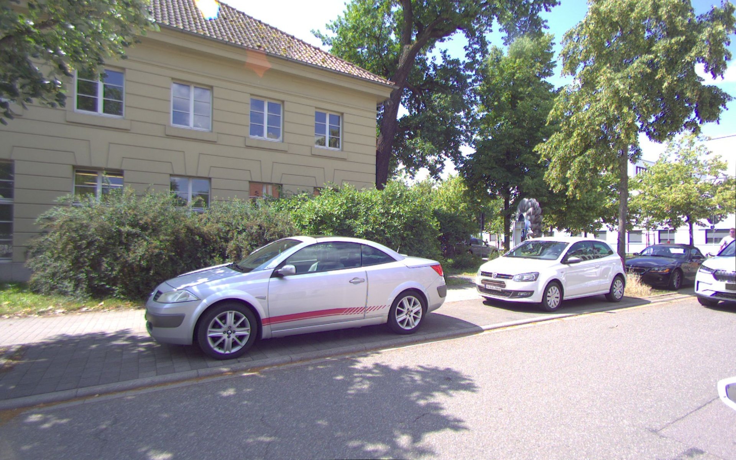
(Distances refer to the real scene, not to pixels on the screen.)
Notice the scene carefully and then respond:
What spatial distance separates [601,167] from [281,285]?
11471mm

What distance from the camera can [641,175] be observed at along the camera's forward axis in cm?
2746

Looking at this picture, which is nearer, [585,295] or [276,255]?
[276,255]

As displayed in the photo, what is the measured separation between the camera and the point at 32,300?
685 centimetres

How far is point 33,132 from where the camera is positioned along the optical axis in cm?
1086

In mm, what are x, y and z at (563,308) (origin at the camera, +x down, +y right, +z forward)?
(1470, 3918, 7670)

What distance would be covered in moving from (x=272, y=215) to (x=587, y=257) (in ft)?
25.8

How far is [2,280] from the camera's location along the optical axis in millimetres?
10368

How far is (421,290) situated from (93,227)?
6418 millimetres

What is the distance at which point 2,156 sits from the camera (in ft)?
34.5

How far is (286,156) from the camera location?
14.8 meters

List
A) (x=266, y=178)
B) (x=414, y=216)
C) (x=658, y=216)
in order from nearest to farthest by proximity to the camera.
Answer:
(x=414, y=216) < (x=266, y=178) < (x=658, y=216)

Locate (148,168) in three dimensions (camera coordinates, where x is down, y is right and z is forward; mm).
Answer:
(-2030, -7266, 12368)

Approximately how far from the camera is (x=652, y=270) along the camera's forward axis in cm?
1089

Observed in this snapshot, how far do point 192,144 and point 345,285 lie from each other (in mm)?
10507

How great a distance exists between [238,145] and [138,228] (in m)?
6.62

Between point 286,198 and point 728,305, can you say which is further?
point 286,198

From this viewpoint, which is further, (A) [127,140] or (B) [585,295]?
(A) [127,140]

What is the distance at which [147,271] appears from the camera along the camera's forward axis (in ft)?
24.6

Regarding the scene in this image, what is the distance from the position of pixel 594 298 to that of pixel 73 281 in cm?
1115

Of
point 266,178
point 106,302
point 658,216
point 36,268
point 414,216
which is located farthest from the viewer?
point 658,216

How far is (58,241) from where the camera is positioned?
7424mm

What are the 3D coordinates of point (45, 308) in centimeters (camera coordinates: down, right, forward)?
(126, -562, 652)
